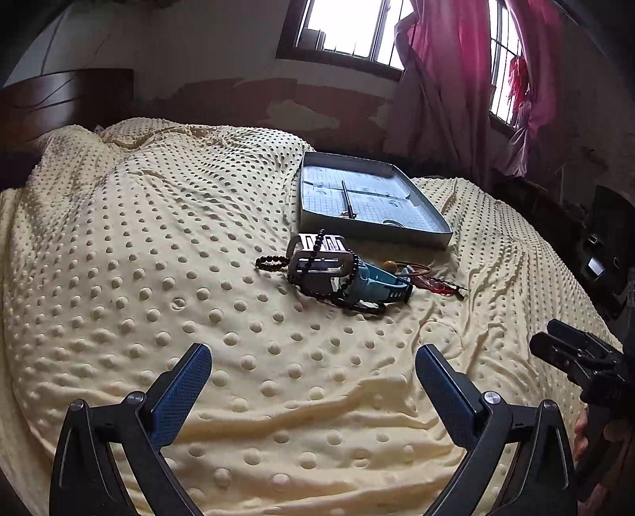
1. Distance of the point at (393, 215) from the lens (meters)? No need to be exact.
0.42 meters
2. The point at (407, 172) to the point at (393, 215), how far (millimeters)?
865 millimeters
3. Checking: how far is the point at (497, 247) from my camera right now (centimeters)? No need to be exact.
40 centimeters
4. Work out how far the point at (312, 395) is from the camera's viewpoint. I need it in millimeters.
142 millimeters
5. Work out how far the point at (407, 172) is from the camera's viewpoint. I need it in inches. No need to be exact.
43 inches
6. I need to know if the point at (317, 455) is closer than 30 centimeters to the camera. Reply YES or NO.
YES
